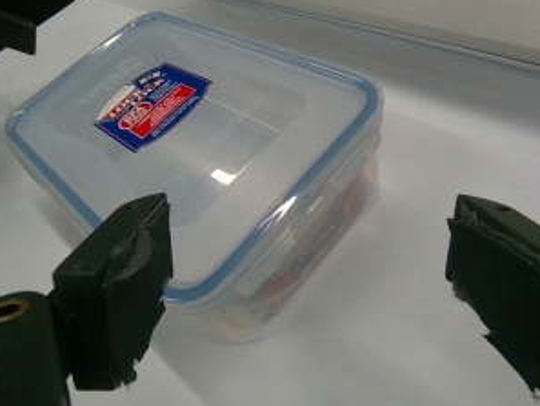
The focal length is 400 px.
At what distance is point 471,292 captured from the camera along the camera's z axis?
9.0cm

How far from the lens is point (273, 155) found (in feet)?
0.554

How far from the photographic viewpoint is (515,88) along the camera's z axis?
227 mm

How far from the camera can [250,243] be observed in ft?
0.487

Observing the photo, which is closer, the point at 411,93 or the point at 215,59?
the point at 215,59

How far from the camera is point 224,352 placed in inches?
7.65

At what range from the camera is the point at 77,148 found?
203 millimetres

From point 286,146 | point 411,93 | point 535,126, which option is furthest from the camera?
point 411,93

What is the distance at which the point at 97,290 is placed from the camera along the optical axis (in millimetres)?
67

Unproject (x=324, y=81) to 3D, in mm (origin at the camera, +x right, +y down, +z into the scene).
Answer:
(26, -57, 184)

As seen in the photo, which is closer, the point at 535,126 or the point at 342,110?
the point at 342,110

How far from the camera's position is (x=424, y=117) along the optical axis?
23.5 centimetres

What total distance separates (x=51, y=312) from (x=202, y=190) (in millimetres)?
106

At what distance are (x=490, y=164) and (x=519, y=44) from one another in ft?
0.272

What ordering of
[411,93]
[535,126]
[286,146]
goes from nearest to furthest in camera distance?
1. [286,146]
2. [535,126]
3. [411,93]

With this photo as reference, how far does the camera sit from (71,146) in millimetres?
205

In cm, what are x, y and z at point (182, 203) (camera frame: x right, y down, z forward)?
(-3.7, 0.0, 16.8)

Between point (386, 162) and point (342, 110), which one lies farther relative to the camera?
point (386, 162)

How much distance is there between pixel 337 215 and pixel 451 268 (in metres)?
0.114

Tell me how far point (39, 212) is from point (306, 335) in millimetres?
218

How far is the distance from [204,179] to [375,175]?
10.2 cm

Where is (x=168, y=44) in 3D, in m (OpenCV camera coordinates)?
(-0.060, -0.093, 0.230)

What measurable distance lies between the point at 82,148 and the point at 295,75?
0.373 ft
